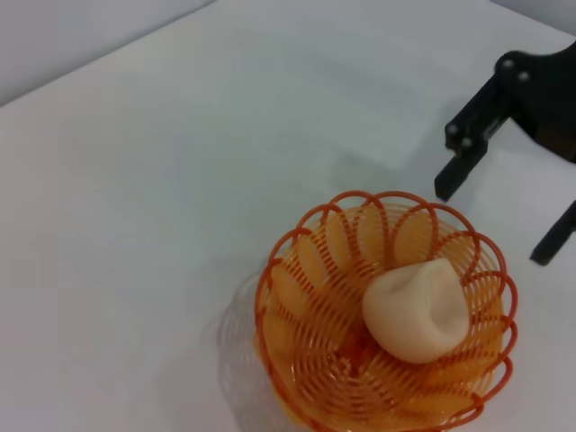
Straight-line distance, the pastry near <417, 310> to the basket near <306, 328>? Roughly 6.4 cm.
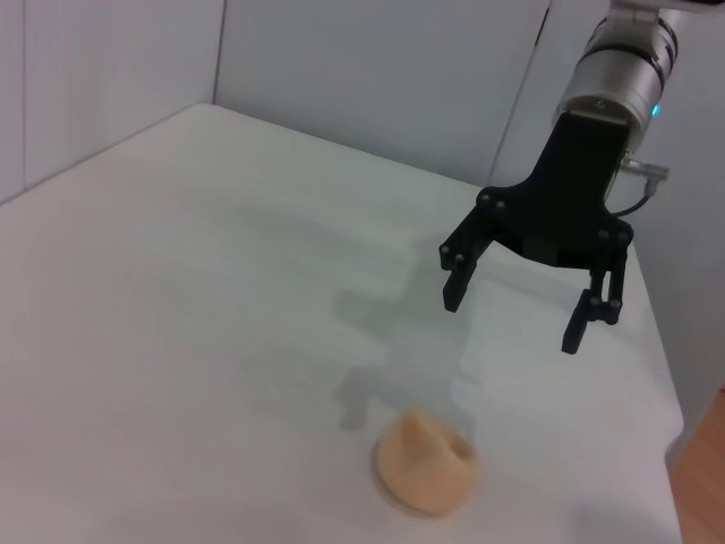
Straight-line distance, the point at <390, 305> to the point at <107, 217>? Roughly 26.4 cm.
